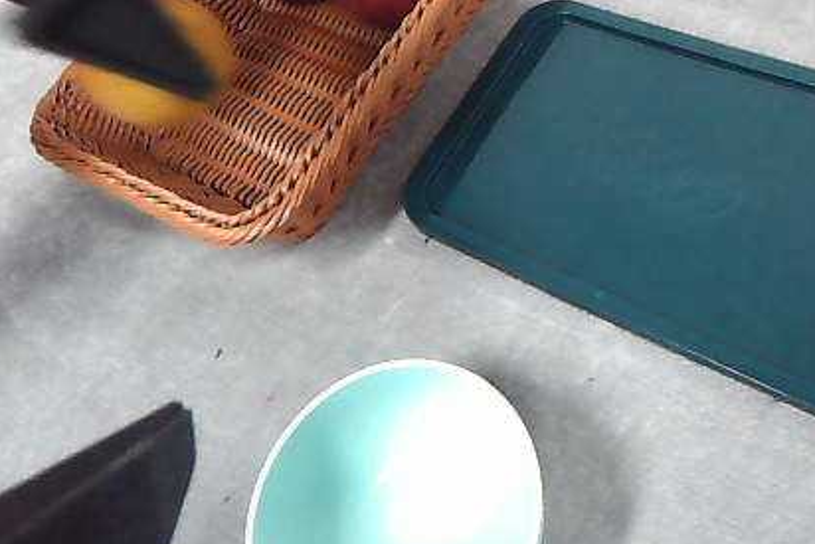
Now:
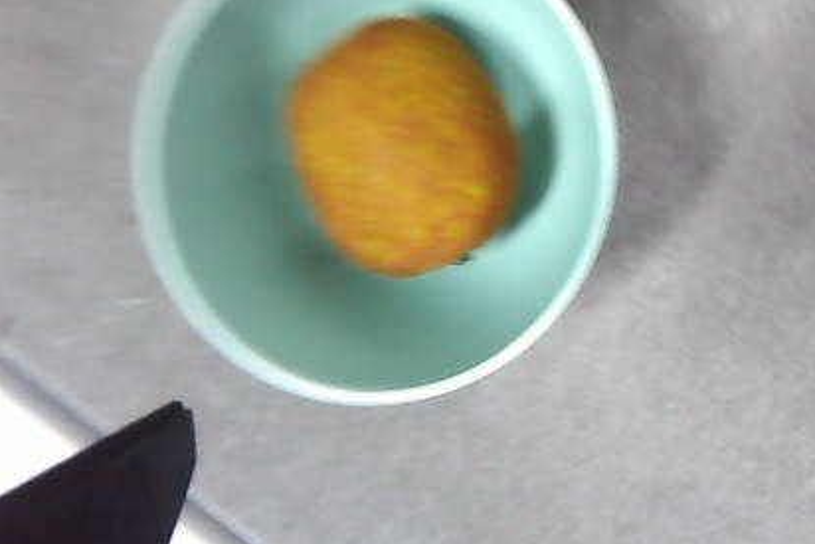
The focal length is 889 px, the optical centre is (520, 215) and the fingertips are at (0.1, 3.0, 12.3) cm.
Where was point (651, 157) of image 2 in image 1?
[587, 523]
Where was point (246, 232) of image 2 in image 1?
out of view
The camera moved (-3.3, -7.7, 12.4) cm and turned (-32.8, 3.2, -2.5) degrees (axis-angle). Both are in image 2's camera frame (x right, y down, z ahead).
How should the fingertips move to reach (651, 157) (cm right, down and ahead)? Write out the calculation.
Match in image 1: (587, 523)
Lens distortion: small
With the camera's turn undone = (587, 523) rotated by (32.8, -3.2, 2.5) degrees = (533, 0)
Parallax in y = 0 - 157 = -157 px
Pixels from centre = 0 - 215 = -215 px
Depth = (focal length * move down - pixels from centre * move ahead) / parallax = (889 * (-7.7) - (-215) * 12.4) / (-157) = (-6845.3 - (-2666)) / (-157) = -4179.3 / (-157) = 26.6 cm
Right of the camera = (x - centre x) * depth / focal length = (651 - 520) * 26.6 / 889 = 3.9 cm
Down from the camera = (y - centre y) * depth / focal length = (157 - 215) * 26.6 / 889 = -1.7 cm
Offset = (right, down, depth) - fingertips = (3.9, -1.7, 26.6) - (0.1, 3.0, 12.3) = (3.8, -4.7, 14.3) cm
Between the fingers? no
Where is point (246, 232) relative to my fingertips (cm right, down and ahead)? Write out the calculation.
Match in image 1: out of view, so can't triangulate
Depth by eye ≈ 25.2 cm
Right of the camera = (x - centre x) * depth / focal length = (246 - 520) * 25.2 / 889 = -7.8 cm
Down from the camera = (y - centre y) * depth / focal length = (232 - 215) * 25.2 / 889 = 0.5 cm
Offset = (right, down, depth) - fingertips = (-7.8, 0.5, 25.2) - (0.1, 3.0, 12.3) = (-7.9, -2.5, 12.9) cm
Between the fingers? no
